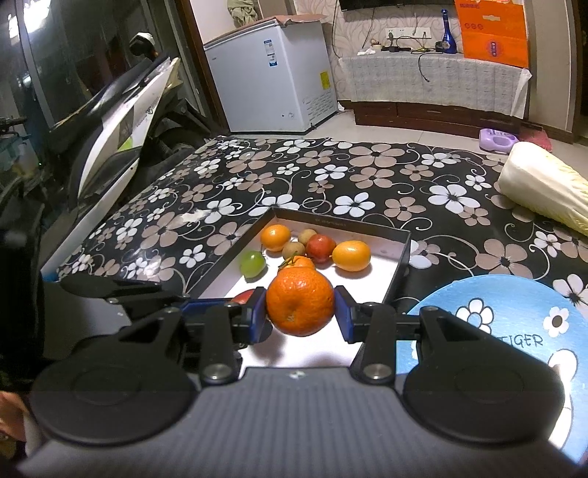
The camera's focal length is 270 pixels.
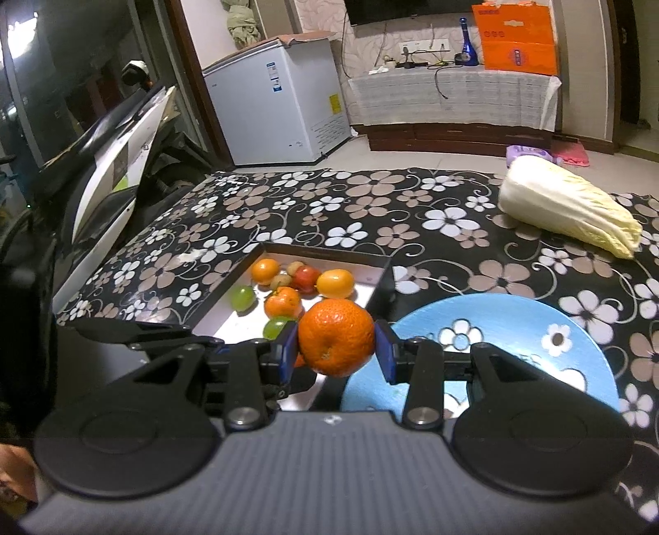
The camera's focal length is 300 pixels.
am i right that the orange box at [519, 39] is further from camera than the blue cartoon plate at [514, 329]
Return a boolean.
True
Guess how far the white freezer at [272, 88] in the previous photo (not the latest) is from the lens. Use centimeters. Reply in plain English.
Somewhere near 175.5 cm.
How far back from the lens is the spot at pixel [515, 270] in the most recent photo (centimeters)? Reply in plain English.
About 29.1 cm from the camera.
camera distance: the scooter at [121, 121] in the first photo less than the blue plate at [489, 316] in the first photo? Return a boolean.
False
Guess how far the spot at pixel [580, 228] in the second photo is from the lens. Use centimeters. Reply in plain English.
27.1 cm from the camera.
